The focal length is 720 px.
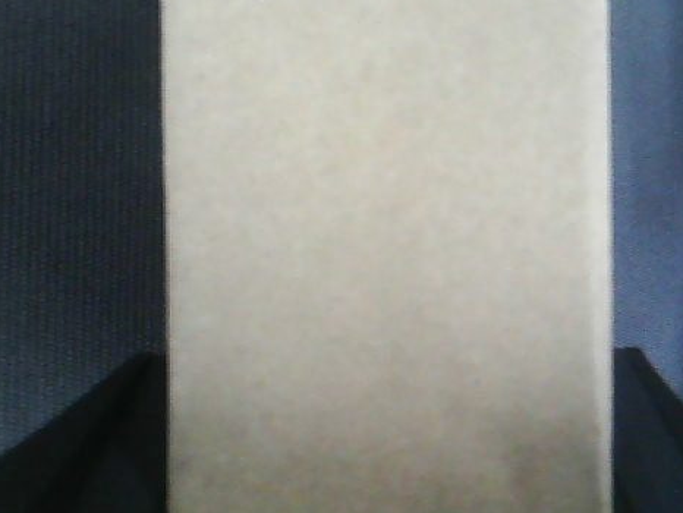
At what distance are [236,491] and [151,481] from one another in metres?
0.01

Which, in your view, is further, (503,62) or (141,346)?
(141,346)

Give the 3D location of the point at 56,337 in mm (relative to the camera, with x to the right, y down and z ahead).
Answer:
(-84, 24, 221)

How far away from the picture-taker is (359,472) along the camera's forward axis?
0.08 m

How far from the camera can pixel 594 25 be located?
7.7 cm

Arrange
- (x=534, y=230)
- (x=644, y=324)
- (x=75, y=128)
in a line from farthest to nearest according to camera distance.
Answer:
1. (x=644, y=324)
2. (x=75, y=128)
3. (x=534, y=230)

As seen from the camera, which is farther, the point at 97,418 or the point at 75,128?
the point at 75,128

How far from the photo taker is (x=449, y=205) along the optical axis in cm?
7.7

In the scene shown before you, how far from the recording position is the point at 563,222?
3.01 inches

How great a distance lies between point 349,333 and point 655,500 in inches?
1.34

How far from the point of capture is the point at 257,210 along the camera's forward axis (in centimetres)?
7.9

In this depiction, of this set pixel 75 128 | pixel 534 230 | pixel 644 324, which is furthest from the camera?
pixel 644 324

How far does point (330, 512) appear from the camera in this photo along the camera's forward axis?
0.250 feet

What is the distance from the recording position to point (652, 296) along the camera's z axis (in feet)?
1.03

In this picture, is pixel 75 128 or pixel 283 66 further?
pixel 75 128

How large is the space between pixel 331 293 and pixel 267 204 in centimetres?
1.2

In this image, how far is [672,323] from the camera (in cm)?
32.0

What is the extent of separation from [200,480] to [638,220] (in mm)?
276

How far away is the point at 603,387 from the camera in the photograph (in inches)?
3.00

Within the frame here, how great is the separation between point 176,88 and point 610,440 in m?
0.06

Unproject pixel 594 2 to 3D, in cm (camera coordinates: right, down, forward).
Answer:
(2.8, -2.8, 7.7)

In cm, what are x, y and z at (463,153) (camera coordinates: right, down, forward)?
(1.3, -1.1, 7.7)
